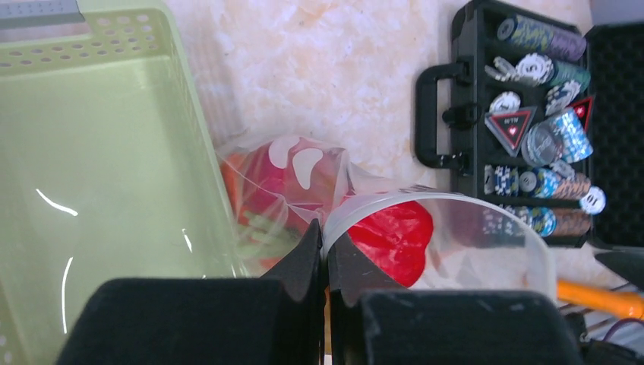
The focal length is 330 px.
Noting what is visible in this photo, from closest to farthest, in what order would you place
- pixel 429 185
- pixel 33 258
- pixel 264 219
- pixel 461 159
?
pixel 264 219
pixel 33 258
pixel 461 159
pixel 429 185

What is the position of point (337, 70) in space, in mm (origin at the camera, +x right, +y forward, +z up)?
(13, 410, 140)

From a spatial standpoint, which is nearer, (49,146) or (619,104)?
(49,146)

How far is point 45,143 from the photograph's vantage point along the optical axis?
0.993 feet

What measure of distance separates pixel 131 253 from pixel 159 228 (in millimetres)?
34

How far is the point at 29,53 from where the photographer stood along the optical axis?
27.4 centimetres

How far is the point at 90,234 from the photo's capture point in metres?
0.311

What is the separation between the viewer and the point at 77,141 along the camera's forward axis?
311 millimetres

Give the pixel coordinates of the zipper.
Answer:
(396,199)

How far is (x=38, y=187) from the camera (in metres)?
0.299

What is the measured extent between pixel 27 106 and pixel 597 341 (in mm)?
694

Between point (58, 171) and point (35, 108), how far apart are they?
0.201 ft

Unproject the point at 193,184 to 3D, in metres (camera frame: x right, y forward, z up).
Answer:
(-0.141, 0.344, -0.002)

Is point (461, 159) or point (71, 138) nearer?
point (71, 138)

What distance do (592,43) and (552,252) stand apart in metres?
0.327

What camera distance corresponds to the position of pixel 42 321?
0.294 meters

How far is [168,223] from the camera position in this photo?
334 mm

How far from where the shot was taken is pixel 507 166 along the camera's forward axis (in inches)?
16.96
